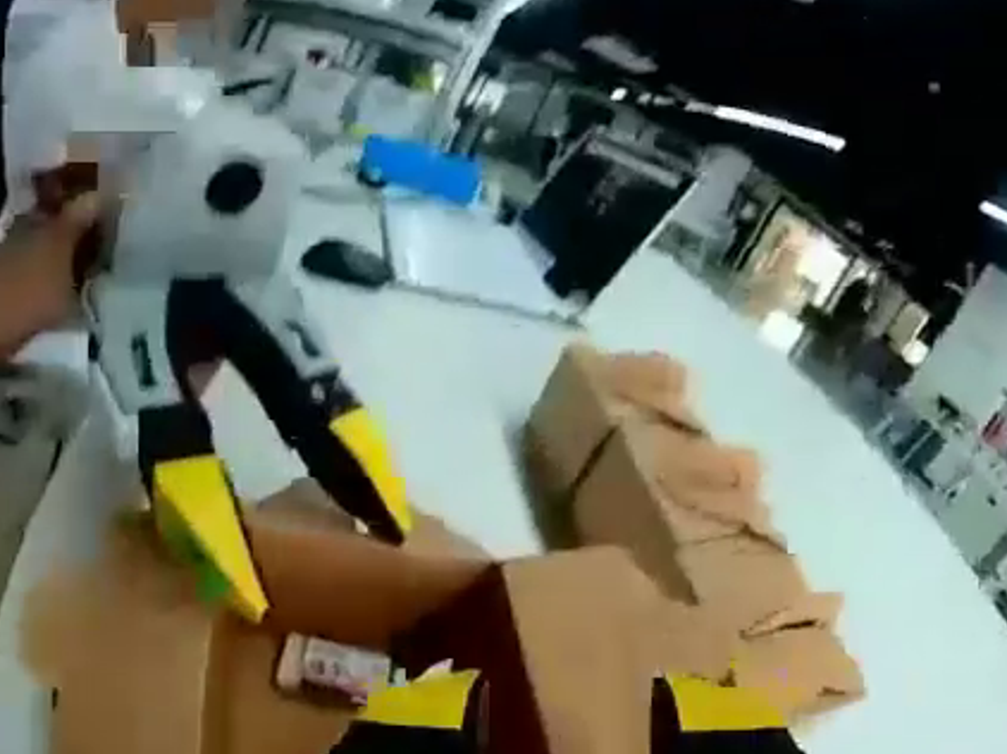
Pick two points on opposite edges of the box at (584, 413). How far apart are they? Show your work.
Physical size ≈ 11.3 cm
Opposite edges: (526, 441), (682, 367)
Size in the image = √((682 - 526)² + (441 - 367)²) = 173 px
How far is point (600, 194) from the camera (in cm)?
57.1
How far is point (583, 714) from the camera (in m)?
0.126
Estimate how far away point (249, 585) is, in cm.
9.4
